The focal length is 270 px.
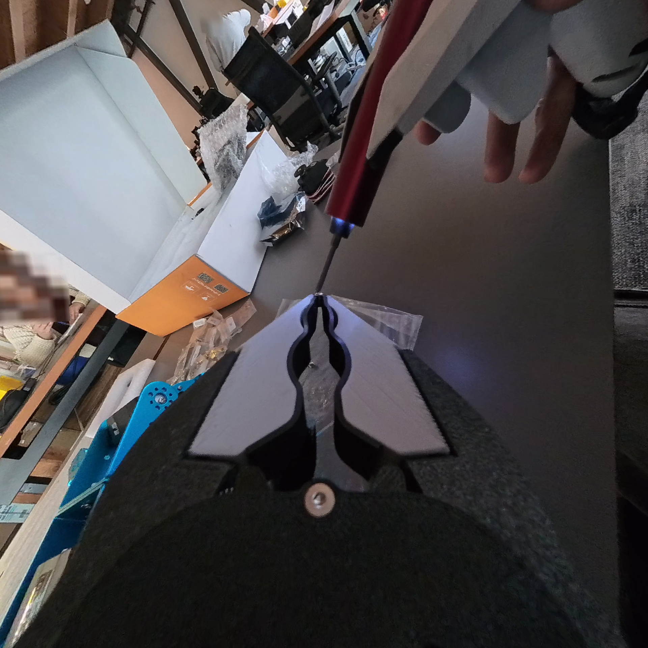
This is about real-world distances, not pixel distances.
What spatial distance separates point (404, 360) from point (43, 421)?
57.07 inches

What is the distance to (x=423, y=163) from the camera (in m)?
0.280

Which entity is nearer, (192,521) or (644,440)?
(192,521)

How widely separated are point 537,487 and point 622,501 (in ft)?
0.084

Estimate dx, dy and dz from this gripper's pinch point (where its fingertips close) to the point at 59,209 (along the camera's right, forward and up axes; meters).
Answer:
(-0.395, 0.254, 0.157)

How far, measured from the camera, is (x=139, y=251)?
1.748ft

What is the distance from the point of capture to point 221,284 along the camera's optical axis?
1.193 feet

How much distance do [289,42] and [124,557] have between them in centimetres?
313.8

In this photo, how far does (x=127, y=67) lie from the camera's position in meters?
0.447

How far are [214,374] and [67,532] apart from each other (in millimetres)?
163

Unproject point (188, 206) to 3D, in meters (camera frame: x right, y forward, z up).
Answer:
(-0.329, 0.658, 0.285)

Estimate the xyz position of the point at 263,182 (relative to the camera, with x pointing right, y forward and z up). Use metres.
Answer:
(-0.102, 0.458, 0.239)

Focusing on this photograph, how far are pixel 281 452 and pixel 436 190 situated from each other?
261mm

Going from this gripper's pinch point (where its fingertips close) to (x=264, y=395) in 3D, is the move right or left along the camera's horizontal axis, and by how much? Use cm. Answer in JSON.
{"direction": "left", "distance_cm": 1.7}

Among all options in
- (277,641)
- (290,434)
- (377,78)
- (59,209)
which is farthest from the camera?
(59,209)

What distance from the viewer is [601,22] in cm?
12.1

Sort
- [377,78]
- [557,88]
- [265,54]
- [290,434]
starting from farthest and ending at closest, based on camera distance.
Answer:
[265,54]
[557,88]
[377,78]
[290,434]

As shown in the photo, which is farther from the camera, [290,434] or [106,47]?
[106,47]

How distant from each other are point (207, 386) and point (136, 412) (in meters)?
0.119

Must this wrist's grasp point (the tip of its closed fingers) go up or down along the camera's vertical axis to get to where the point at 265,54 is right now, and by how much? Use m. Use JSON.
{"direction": "up", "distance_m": 1.569}

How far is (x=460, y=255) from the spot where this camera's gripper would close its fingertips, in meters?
0.112

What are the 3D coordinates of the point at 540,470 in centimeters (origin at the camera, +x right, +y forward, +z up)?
(9.2, 11.5, -6.2)

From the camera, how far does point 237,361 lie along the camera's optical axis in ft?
0.296

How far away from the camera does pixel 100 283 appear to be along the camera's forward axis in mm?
400

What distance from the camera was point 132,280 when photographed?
0.518 metres

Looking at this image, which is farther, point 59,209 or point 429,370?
point 59,209

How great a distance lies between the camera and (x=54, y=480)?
19.79 inches
